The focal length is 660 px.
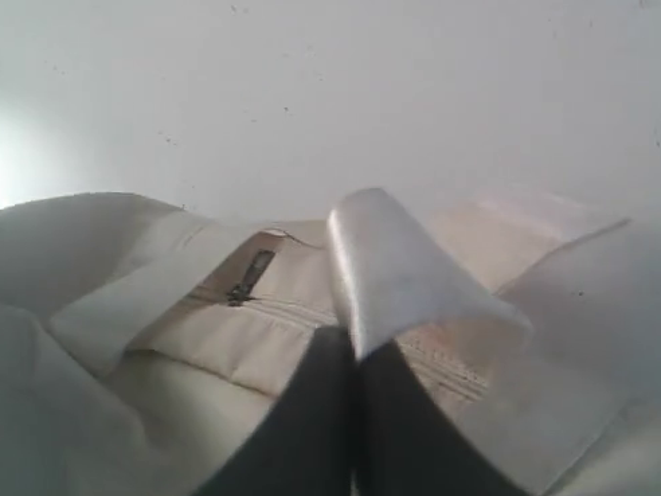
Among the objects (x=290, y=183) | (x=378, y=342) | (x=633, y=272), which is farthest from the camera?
(x=290, y=183)

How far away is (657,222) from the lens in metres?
0.32

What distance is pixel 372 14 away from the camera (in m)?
0.46

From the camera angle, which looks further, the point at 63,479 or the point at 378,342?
the point at 63,479

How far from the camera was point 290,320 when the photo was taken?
317 mm

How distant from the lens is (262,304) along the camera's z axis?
12.97 inches

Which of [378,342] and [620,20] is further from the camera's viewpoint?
[620,20]

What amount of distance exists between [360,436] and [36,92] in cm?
62.2

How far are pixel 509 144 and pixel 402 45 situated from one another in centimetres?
11.4

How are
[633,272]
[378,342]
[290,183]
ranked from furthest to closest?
1. [290,183]
2. [633,272]
3. [378,342]

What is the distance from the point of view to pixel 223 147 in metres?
0.48

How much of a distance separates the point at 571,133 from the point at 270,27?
256 mm

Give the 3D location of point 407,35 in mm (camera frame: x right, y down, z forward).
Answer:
(52, -144, 440)

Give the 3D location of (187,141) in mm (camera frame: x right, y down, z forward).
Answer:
(-109, -81, 506)

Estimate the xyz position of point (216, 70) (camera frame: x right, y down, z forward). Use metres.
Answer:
(-0.090, -0.140, 0.518)

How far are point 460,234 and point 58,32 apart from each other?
48.7 cm

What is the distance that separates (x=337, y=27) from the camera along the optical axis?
1.551 feet

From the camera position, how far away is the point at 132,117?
547 millimetres

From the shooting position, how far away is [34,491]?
317 millimetres

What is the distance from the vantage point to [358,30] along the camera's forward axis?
0.46m

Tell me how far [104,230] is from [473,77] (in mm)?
241

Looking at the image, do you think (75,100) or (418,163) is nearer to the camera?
(418,163)

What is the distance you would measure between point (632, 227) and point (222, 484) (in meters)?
0.30
